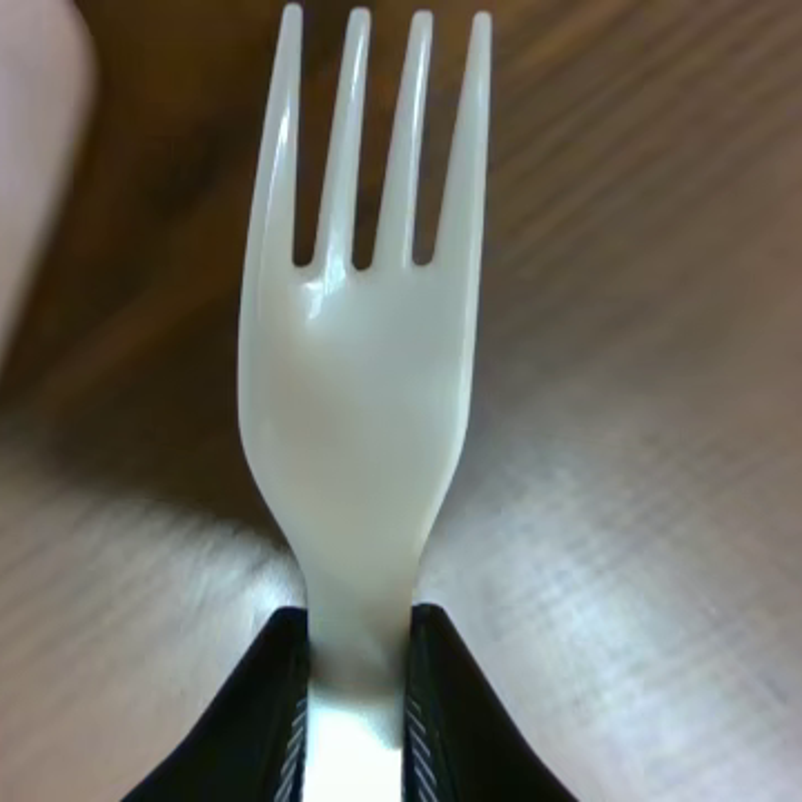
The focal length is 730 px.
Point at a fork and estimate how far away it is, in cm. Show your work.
Location: (355, 337)
Endpoints: (238, 394), (467, 411)
Size in pixels = √((467 - 238)² + (411 - 394)²) = 230 px
Physical size ≈ 3.0 cm
Depth = focal length · physical size / size in pixels = 730 · 3.0 / 230 = 9.5 cm
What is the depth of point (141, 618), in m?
0.11
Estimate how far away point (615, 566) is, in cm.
10.8
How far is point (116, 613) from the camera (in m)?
0.11
